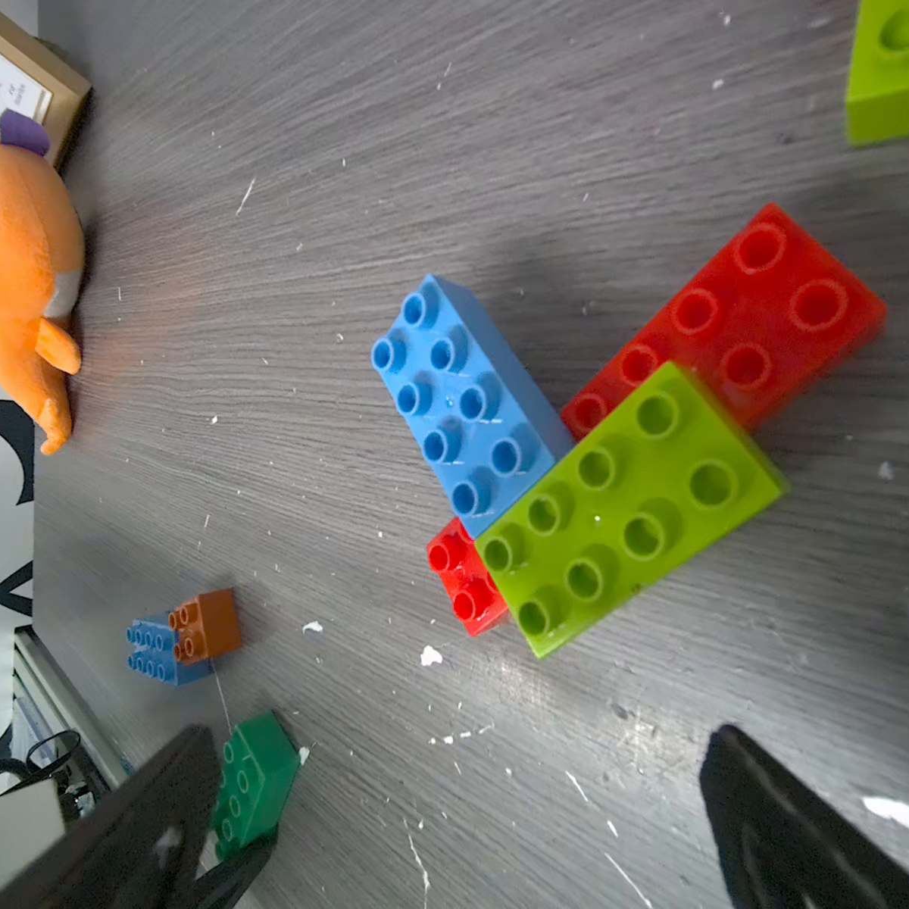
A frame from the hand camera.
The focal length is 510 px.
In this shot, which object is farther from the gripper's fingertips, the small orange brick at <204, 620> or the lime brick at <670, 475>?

small orange brick

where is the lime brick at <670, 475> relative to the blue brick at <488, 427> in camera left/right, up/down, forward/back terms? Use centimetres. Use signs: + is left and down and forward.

-3.5, +1.0, -3.0

